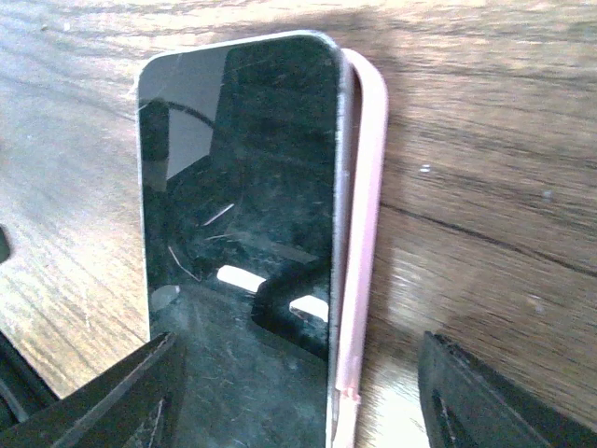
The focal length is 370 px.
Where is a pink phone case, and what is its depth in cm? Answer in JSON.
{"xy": [369, 145], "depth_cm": 9.1}
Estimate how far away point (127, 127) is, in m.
0.164
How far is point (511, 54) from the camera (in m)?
0.082
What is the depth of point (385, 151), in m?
0.099
